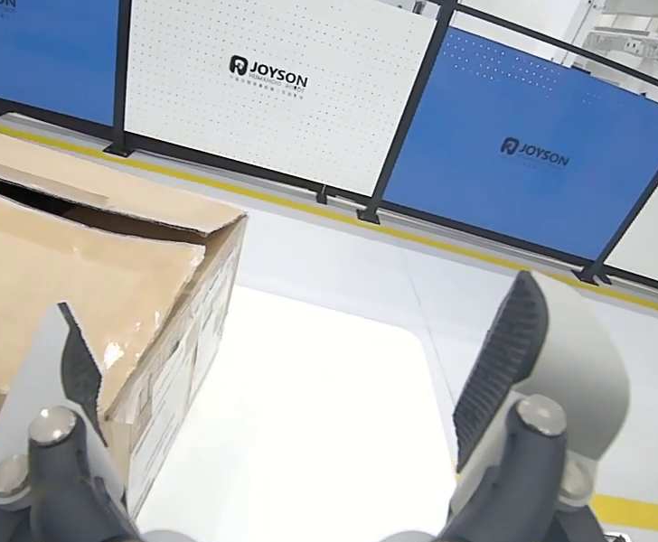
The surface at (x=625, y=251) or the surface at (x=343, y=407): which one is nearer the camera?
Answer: the surface at (x=343, y=407)
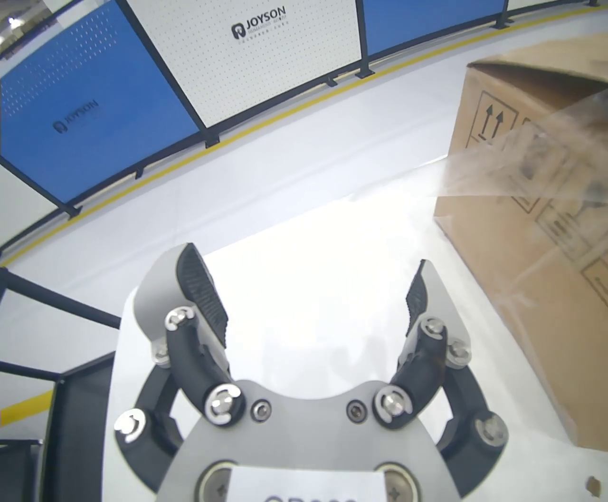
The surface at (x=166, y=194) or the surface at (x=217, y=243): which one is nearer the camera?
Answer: the surface at (x=217, y=243)
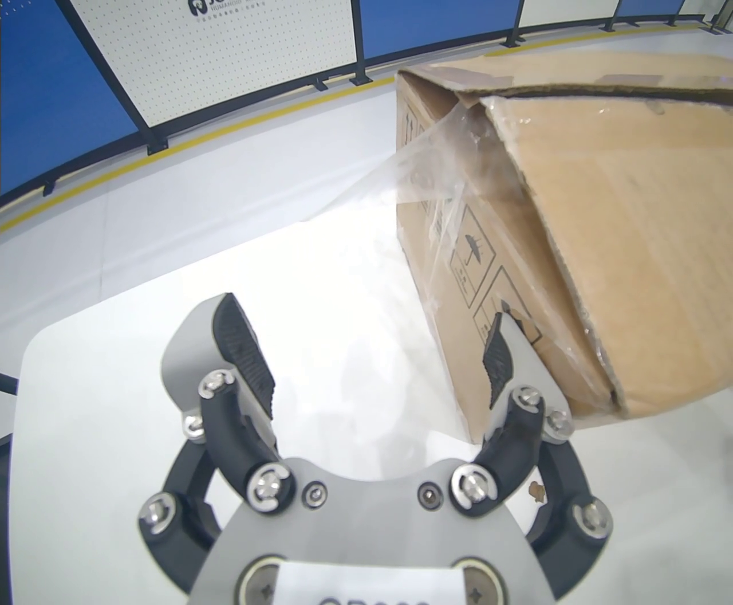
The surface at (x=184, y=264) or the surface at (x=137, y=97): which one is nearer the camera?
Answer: the surface at (x=184, y=264)
